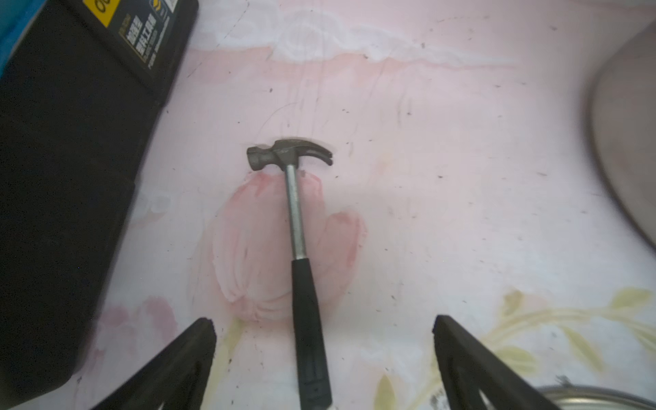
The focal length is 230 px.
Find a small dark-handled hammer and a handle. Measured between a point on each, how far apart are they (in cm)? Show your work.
Small dark-handled hammer: at (283, 154), depth ≈ 17.5 cm
Handle: at (315, 395), depth ≈ 13.2 cm
Offset across the image ≈ 14.0 cm
Depth offset = 17.5 − 13.2 = 4.3 cm
Distance = √(offset across the image² + depth offset²) = √(14.0² + 4.3²) = 14.6 cm
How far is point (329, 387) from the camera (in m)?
0.14
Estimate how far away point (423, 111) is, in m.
0.20
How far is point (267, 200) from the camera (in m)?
0.18
